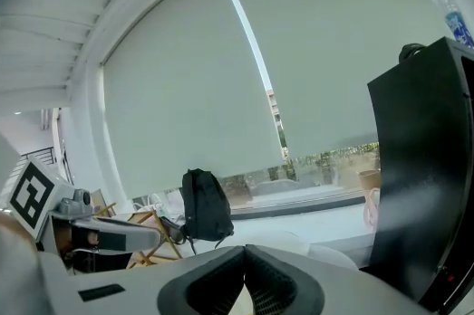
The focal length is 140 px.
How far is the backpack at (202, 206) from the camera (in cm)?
94.3
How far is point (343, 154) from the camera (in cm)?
94.3
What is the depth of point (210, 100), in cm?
78.0
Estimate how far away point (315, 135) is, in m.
0.67
